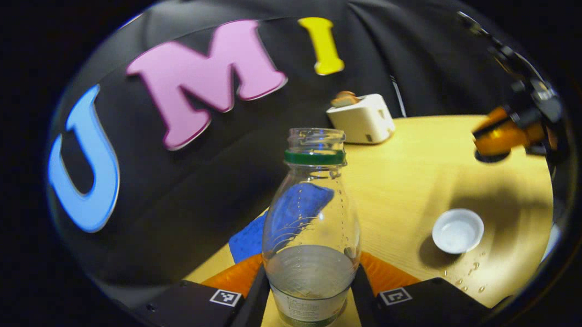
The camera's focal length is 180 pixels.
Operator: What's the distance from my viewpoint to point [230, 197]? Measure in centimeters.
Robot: 46.9 cm
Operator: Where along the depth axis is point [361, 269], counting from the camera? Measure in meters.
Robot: 0.084 m
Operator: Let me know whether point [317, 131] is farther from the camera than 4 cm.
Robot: yes
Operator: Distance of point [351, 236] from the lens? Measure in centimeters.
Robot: 8.0 cm
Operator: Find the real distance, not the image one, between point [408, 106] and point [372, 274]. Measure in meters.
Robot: 0.791 m
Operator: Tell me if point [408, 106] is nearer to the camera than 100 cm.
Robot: yes
